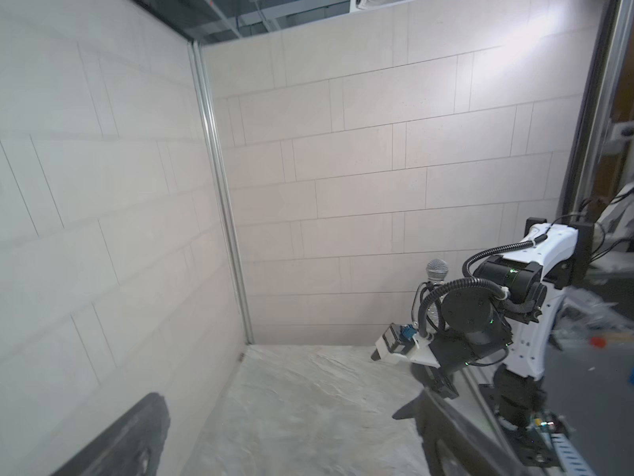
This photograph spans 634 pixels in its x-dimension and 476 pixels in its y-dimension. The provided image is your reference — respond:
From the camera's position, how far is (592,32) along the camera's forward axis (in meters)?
0.682

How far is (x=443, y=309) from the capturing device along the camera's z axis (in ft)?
1.215

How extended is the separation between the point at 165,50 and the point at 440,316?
766 millimetres

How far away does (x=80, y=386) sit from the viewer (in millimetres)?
368

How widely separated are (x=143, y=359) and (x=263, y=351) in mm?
492

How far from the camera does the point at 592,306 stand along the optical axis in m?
0.936

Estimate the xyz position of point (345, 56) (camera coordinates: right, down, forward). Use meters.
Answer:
(0.071, -0.443, 0.715)

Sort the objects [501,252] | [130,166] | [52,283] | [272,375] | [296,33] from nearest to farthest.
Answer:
1. [52,283]
2. [501,252]
3. [130,166]
4. [296,33]
5. [272,375]

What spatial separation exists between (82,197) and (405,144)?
0.749 m

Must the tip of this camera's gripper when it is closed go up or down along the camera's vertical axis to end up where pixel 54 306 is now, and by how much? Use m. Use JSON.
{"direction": "down", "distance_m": 0.037}

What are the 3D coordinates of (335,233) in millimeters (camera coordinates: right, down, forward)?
(54, -10, 869)

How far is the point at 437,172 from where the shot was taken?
796 millimetres

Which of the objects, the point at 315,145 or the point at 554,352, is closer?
the point at 315,145

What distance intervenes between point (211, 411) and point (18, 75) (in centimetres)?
76.3

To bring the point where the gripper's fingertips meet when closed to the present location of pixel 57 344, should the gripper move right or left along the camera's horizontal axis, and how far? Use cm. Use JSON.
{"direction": "left", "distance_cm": 35.8}

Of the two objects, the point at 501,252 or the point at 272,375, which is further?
the point at 272,375

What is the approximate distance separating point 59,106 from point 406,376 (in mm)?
957

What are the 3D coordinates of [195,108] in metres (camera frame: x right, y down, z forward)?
(-0.333, -0.329, 0.710)

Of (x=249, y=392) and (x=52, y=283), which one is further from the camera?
(x=249, y=392)

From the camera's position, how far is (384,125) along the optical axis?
30.09 inches

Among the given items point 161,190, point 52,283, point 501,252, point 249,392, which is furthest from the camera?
point 249,392

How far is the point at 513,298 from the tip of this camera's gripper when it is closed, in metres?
0.398

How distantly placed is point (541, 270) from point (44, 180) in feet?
2.283

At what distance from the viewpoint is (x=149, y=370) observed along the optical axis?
19.78 inches

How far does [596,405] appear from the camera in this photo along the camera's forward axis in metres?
0.692

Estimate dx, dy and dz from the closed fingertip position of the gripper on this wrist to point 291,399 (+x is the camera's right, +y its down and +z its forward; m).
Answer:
(-0.068, 0.379, 0.652)

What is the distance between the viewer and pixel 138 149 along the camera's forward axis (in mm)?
505
